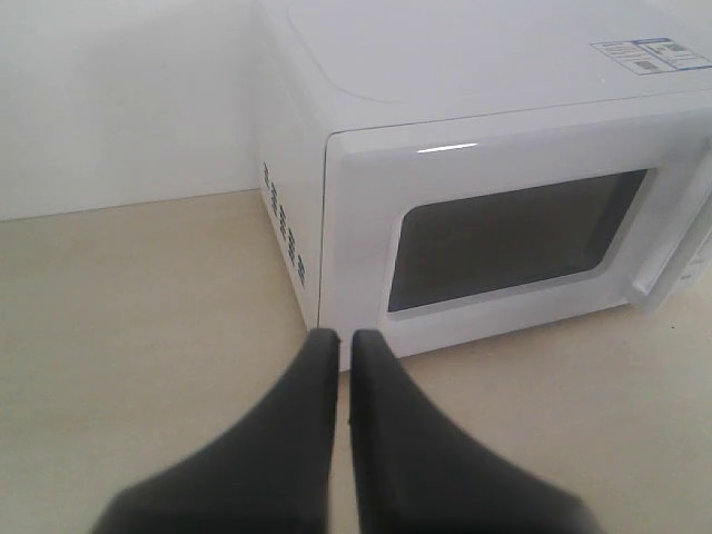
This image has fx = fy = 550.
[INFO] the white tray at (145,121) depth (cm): Not found
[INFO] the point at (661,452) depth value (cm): 48
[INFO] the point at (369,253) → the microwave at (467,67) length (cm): 17
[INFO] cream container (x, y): Can't see any cream container
